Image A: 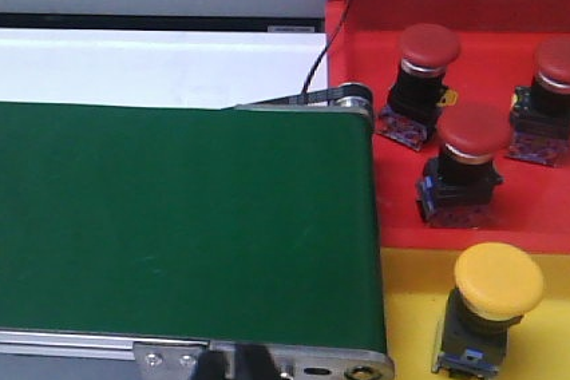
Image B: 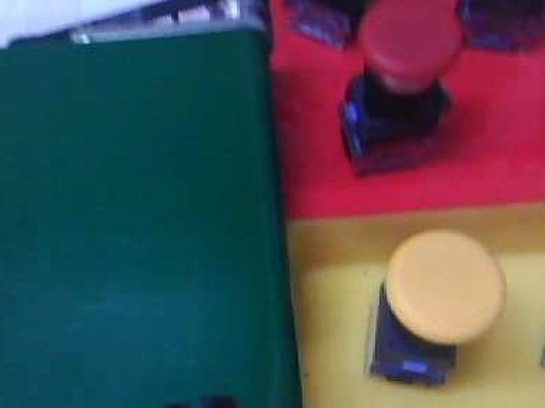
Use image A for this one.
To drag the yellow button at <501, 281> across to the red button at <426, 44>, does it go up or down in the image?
Up
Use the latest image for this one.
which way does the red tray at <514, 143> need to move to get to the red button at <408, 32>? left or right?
Left
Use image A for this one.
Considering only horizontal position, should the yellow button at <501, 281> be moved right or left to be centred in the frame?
Left
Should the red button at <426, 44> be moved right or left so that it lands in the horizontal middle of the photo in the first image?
Left
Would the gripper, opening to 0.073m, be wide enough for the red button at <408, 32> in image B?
Yes
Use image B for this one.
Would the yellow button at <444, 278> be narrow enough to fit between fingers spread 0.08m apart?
Yes
